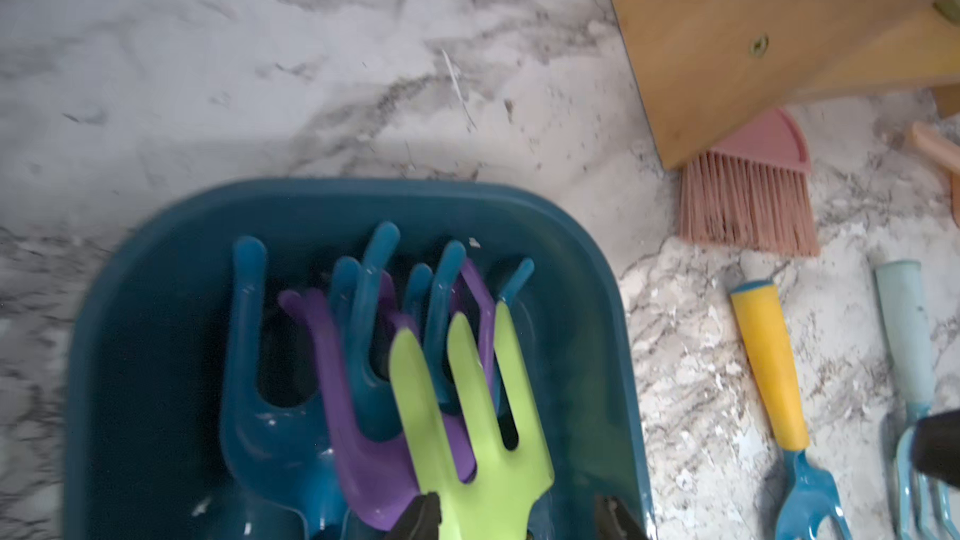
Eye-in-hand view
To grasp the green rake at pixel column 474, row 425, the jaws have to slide left.
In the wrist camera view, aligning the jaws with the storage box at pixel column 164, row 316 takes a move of 110 mm to the left and 36 mm up.
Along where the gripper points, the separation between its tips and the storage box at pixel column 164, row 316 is 37 mm.
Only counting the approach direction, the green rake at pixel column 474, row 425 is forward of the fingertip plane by 54 mm.
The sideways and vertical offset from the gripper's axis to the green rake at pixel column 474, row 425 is 17 mm to the left and 22 mm down.
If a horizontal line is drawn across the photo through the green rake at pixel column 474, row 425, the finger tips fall below it.
